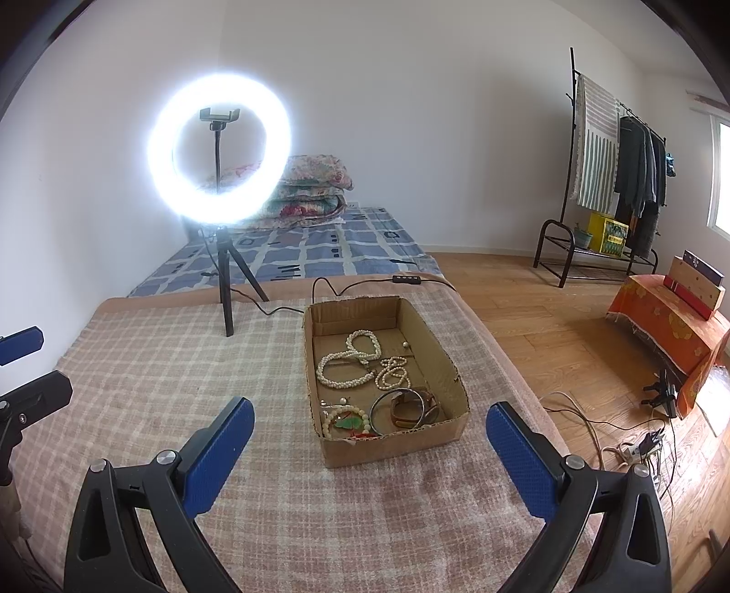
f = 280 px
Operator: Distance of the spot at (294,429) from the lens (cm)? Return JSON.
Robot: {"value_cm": 32.0}
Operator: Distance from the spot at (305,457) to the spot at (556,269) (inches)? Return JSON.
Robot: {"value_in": 82.6}
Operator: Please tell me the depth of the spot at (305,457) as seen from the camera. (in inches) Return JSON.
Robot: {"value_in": 11.3}
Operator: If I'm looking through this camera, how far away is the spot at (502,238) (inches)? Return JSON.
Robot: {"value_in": 73.1}
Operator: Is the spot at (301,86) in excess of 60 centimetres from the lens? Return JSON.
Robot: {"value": true}
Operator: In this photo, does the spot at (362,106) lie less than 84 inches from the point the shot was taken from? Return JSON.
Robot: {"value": true}
